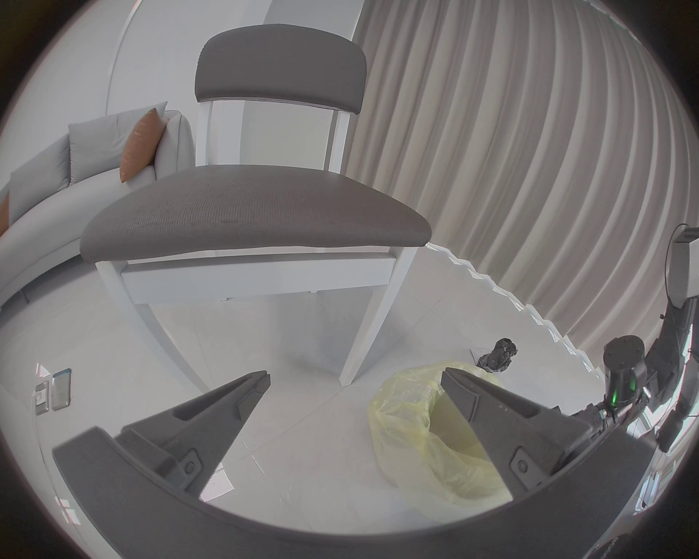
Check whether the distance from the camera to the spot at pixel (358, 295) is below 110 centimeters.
Yep

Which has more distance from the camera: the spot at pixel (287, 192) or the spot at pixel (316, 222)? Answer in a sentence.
The spot at pixel (287, 192), it's more distant.

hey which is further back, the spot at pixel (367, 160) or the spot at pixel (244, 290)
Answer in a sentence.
The spot at pixel (367, 160) sits farther back.

